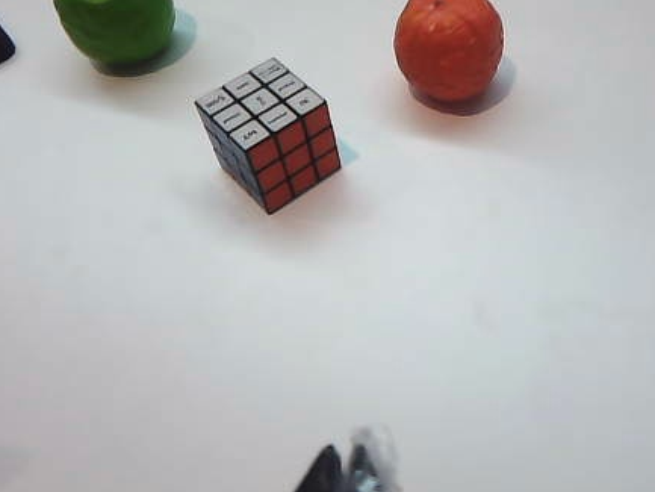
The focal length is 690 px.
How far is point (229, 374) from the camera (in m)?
0.35
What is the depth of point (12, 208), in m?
0.44
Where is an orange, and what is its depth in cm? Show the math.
Position in the image: (450, 37)
Opposite edges: (395, 45), (502, 45)
Size in the image = 502 − 395 = 107 px
True size ≈ 6.9 cm
Distance from the camera = focal length × true size ÷ size in the image = 690 × 6.9 ÷ 107 = 44.5 cm
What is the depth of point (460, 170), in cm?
43.3
